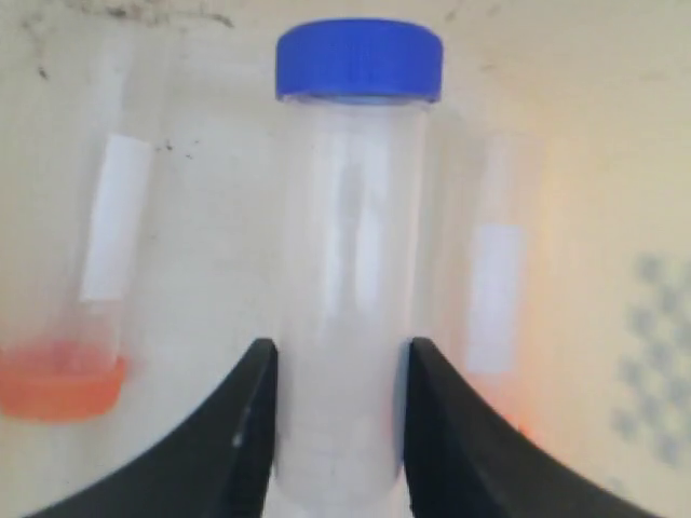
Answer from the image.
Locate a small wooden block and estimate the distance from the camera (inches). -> Not in frame
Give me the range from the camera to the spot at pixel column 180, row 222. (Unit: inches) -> 6.2
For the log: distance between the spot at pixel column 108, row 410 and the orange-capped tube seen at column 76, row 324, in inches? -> 1.1
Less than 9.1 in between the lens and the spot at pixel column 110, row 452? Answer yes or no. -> Yes
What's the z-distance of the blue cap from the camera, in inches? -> 3.0
